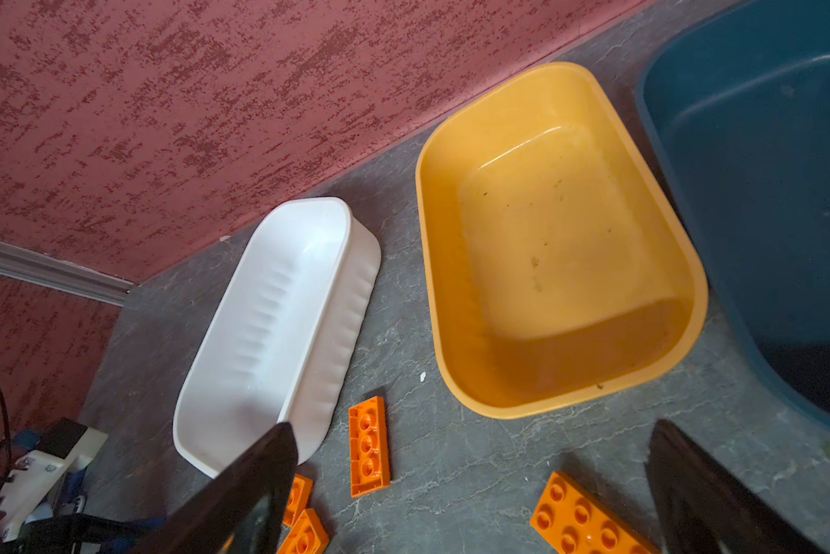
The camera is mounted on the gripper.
is the white tub at pixel (293, 284) on the right or left of the robot hand in this shot? Return JSON.
=> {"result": "left"}
The white tub at pixel (293, 284) is the destination. Which way should the yellow-orange tub at pixel (570, 367) be pushed: left or right? Return JSON.
=> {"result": "left"}
Keeping the teal tub at pixel (790, 207) where it is, which way must the yellow-orange tub at pixel (570, 367) be moved to reach it, right or left? Return JSON.
=> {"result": "right"}
From the camera's point of view, does the teal tub at pixel (790, 207) need to move closer or farther to get to the white tub at pixel (293, 284)? Return JSON.
=> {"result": "farther"}
relative to the camera, is the white tub at pixel (293, 284) farther or closer than the yellow-orange tub at pixel (570, 367)? Return JSON.
=> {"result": "farther"}
